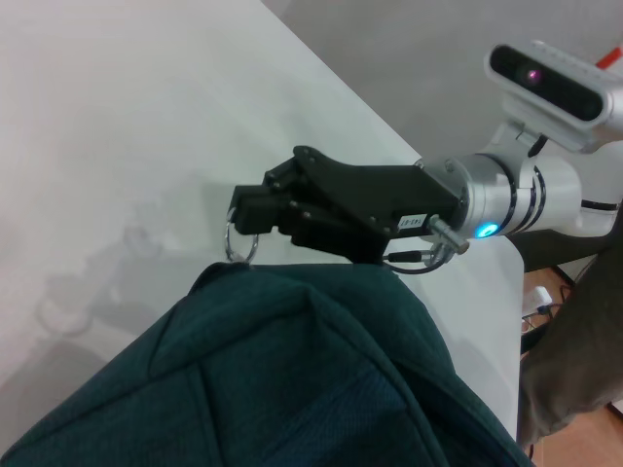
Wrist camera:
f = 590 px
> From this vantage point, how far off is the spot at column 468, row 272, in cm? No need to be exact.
68 centimeters
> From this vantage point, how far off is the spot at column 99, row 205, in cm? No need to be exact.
40 centimeters
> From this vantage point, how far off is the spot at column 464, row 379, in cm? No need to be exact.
55 centimeters
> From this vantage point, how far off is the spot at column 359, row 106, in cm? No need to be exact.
74 centimeters
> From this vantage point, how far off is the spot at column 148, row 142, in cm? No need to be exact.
47 centimeters
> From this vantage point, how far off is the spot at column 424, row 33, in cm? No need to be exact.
156 centimeters
